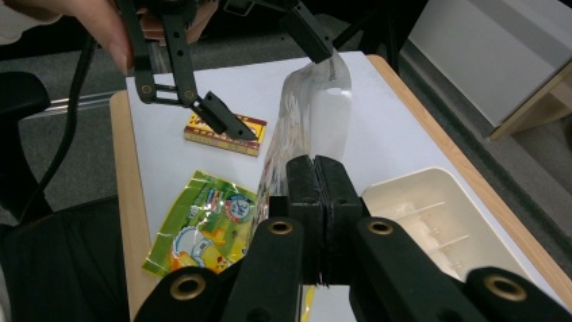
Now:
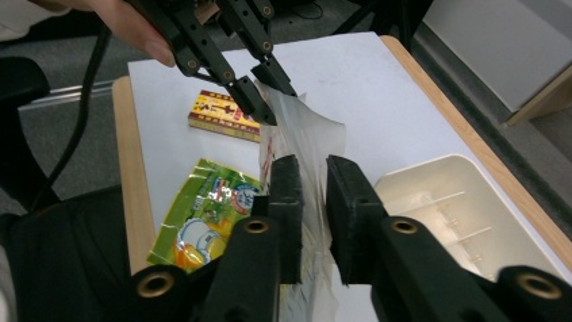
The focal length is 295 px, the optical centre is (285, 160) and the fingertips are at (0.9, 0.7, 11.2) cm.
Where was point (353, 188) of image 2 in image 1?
[334, 189]
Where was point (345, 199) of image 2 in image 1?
[325, 199]
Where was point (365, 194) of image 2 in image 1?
[346, 194]
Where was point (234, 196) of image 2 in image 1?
[227, 206]
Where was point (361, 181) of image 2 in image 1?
[343, 182]
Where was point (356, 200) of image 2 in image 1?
[335, 201]
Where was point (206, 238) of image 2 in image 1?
[200, 246]
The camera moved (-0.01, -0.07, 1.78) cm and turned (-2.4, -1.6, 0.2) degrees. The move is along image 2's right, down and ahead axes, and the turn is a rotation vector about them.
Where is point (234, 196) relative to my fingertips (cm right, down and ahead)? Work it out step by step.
Same point in image 1: (227, 206)
Lens distortion: small
Corrected for the turn = (227, 206) rotated by (2.4, 1.6, -0.2) degrees = (236, 193)
Disparity in y = 193 - 196 = -3 px, too small to triangulate
Estimated depth ≈ 36.9 cm
Right of the camera = (x - centre x) · depth / focal length = (234 - 285) · 36.9 / 295 = -6.4 cm
Down from the camera = (y - centre y) · depth / focal length = (196 - 160) · 36.9 / 295 = 4.5 cm
Offset = (right, down, depth) - fingertips = (-6.4, 4.5, 36.9) - (0.9, 0.7, 11.2) = (-7.3, 3.8, 25.7) cm
Would the fingertips close on that exact spot? no
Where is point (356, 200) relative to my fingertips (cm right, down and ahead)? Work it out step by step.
Same point in image 1: (335, 201)
Lens distortion: small
Corrected for the turn = (335, 201) rotated by (2.4, 1.6, -0.2) degrees = (343, 188)
Disparity in x = 343 - 356 = -13 px
Pixels from centre = 343 - 285 = 58 px
Depth = (focal length · move right - pixels from centre · move ahead) / disparity = (295 · (-0.01) - 58 · 1.78) / (-13) = (-2.95 - 103.24) / (-13) = -106.19 / (-13) = 8.2 cm
Right of the camera = (x - centre x) · depth / focal length = (356 - 285) · 8.2 / 295 = 2.0 cm
Down from the camera = (y - centre y) · depth / focal length = (200 - 160) · 8.2 / 295 = 1.1 cm
Offset = (right, down, depth) - fingertips = (2.0, 1.1, 8.2) - (0.9, 0.7, 11.2) = (1.1, 0.4, -3.0) cm
Would the fingertips close on that exact spot? maybe
